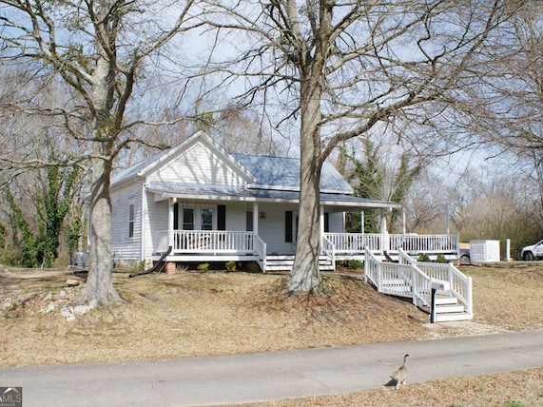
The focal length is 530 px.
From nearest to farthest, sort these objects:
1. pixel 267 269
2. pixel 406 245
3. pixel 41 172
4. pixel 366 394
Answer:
pixel 366 394 → pixel 267 269 → pixel 406 245 → pixel 41 172

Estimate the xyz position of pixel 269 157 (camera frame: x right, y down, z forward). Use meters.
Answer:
(-0.10, -2.48, 28.66)

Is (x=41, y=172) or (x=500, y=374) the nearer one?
(x=500, y=374)

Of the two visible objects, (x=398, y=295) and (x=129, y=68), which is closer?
(x=129, y=68)

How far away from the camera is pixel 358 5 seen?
13366 mm

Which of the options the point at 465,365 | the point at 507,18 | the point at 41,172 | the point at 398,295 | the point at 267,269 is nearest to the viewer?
the point at 465,365

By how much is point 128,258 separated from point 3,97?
523 inches

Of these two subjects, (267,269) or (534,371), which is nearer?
(534,371)

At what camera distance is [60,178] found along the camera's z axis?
29.8 metres

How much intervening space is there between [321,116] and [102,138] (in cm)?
652

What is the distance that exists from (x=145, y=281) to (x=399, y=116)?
990 cm

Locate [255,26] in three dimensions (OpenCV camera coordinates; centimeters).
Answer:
(-45, -496, 1489)

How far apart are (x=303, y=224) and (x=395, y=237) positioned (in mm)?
10630

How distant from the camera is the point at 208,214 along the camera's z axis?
77.9 ft

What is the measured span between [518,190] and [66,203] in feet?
131

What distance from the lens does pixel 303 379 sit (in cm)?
836

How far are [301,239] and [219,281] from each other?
12.7 ft

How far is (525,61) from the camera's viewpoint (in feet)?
40.7

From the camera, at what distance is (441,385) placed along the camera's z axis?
25.6ft

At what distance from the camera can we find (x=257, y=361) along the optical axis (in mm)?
9756

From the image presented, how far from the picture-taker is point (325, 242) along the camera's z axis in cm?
2270

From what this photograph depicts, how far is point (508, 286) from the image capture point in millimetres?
20261

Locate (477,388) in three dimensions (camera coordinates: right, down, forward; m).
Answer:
(2.94, 2.64, 7.63)
